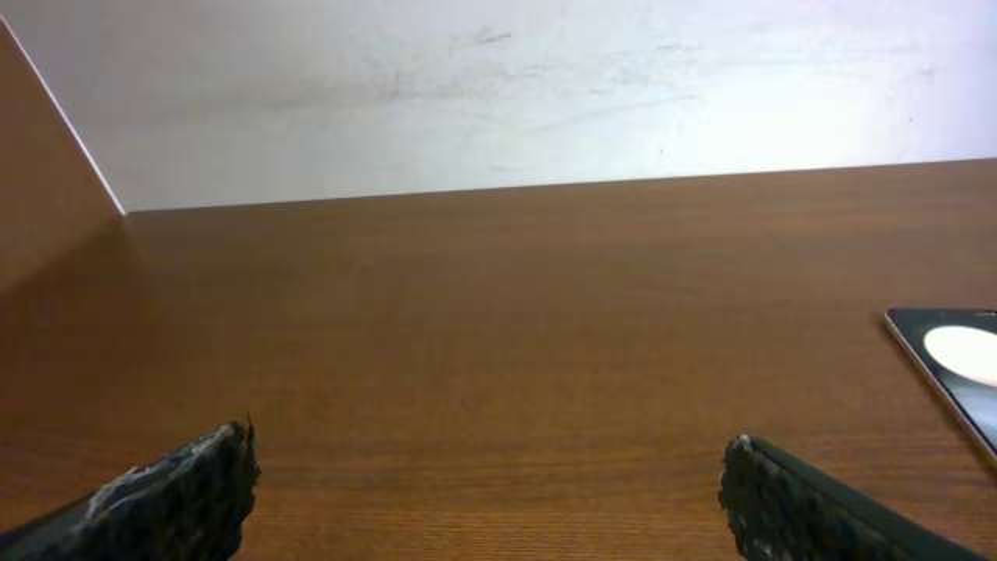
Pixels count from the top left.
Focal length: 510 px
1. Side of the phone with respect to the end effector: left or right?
right
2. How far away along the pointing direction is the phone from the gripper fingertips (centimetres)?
about 21.4 centimetres
